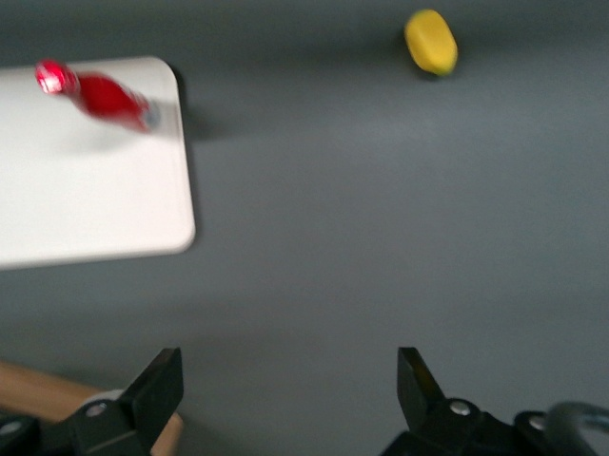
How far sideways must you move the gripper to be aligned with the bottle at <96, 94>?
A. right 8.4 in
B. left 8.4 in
B.
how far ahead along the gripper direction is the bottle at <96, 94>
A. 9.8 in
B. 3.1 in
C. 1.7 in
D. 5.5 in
A.
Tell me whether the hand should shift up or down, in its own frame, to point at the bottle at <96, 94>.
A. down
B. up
B.
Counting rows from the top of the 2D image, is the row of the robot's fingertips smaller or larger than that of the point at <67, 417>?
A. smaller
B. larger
A.
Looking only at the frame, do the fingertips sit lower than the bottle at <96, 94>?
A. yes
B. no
A.
